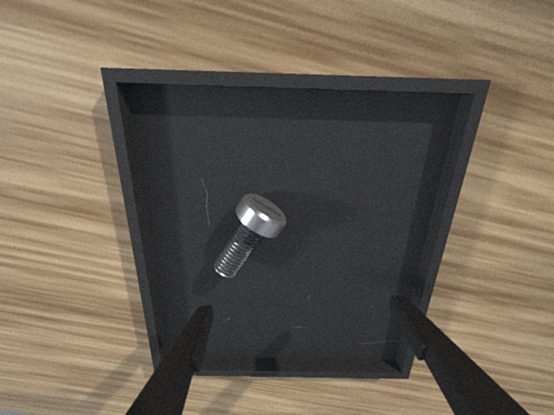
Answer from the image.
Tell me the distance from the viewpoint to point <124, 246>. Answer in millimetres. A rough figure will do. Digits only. 153
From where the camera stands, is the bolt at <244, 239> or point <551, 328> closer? bolt at <244, 239>
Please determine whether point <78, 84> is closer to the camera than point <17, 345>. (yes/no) Yes.
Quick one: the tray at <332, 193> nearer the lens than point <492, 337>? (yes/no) Yes.
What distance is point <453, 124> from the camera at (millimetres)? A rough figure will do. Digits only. 128
